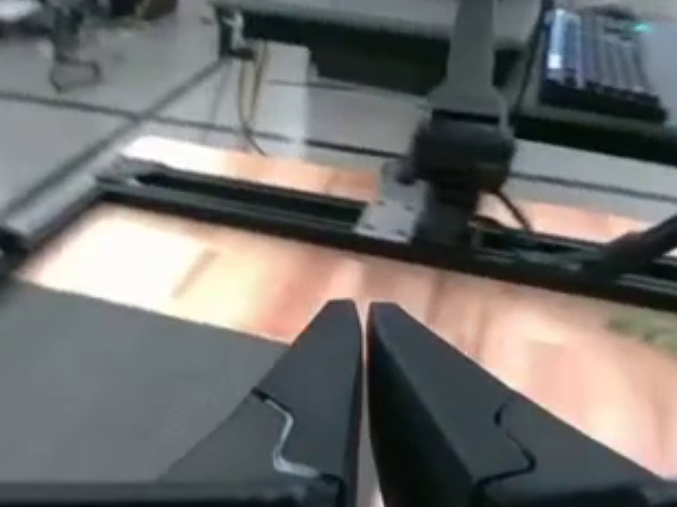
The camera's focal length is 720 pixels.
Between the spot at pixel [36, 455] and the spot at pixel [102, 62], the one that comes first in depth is the spot at pixel [36, 455].
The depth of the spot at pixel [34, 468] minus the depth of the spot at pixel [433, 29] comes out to -0.494 m.
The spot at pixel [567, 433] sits 0.069 m from the camera.
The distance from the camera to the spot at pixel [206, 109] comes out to 3.373 m.
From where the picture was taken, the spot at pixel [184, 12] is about 4.825 m away.
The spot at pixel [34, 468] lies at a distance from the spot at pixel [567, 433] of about 0.454 m.
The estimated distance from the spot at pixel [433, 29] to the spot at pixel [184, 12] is 4.292 m.
